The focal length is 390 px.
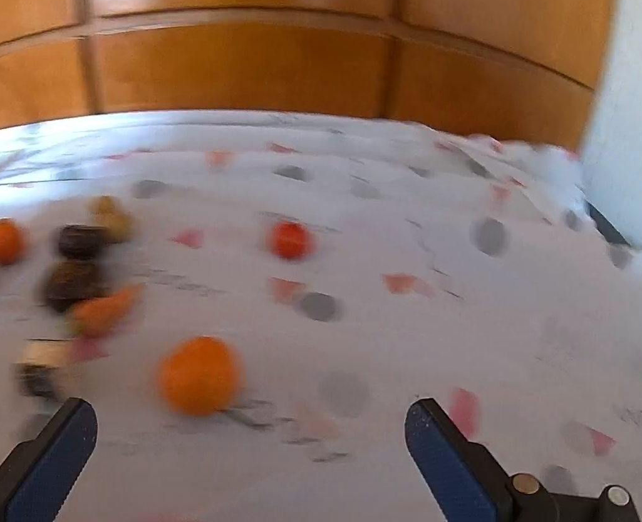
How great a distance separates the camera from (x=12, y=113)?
0.392 metres

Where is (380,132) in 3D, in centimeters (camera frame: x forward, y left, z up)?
(48.1, -8.2, 16.7)

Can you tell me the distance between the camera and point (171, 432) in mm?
168

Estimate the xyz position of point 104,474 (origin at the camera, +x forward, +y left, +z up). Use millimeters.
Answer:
(140, 98, -101)

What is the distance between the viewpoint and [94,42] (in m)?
0.372

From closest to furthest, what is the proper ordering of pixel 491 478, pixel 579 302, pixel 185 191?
pixel 491 478
pixel 579 302
pixel 185 191

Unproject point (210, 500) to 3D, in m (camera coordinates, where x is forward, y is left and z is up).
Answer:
(0.143, 0.045, -0.107)

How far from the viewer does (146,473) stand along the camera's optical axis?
0.481ft

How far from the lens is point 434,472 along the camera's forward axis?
0.087 meters

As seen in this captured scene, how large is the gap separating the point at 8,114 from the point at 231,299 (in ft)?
1.560

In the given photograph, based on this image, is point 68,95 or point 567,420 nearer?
point 567,420

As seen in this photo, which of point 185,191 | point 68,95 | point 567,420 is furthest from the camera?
point 68,95

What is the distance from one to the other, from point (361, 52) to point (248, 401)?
43.1cm

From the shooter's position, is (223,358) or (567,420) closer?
(223,358)

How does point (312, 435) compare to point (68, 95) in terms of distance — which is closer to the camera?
point (312, 435)

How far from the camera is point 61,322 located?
0.670ft

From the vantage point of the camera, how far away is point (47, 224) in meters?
0.279

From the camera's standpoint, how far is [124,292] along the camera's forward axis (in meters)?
0.225

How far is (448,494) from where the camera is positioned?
0.079 m

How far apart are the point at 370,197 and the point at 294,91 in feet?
0.655

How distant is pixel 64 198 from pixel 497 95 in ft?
1.860

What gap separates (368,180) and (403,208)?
70 millimetres
